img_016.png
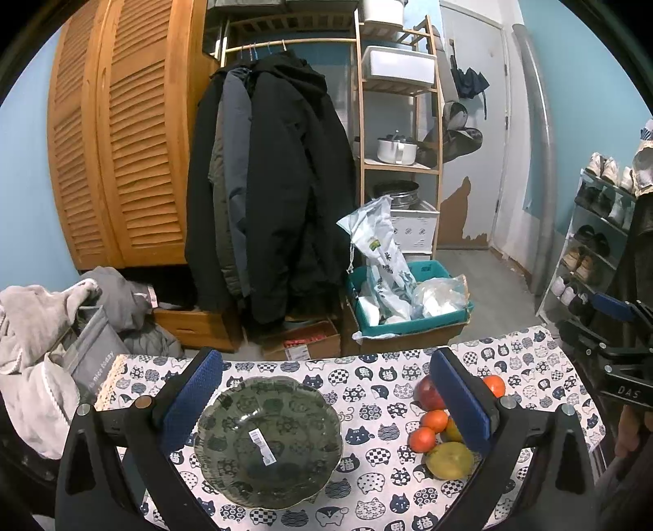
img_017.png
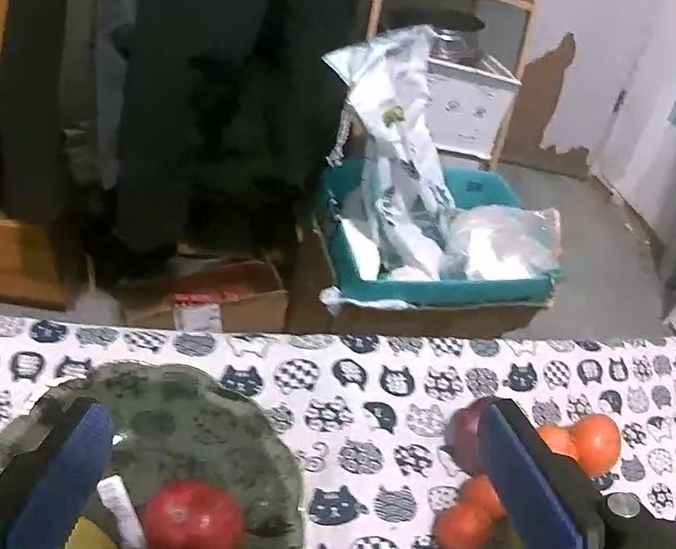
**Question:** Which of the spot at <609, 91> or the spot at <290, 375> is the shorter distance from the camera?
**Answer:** spot at <290, 375>

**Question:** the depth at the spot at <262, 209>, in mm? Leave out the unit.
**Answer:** 816

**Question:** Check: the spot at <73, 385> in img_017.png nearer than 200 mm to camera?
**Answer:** no

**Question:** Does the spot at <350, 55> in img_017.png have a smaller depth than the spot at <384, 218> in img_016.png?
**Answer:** yes

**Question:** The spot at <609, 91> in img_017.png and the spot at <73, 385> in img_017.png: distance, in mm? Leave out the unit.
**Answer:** 2057

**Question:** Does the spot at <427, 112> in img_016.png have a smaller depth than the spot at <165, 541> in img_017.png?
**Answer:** no

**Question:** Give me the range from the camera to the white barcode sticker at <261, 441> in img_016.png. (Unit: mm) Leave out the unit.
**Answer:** 358

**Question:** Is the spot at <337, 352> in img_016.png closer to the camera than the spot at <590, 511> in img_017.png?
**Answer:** no

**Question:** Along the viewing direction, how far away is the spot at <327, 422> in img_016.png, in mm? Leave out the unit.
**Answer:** 359

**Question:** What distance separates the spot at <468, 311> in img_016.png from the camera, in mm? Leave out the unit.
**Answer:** 653

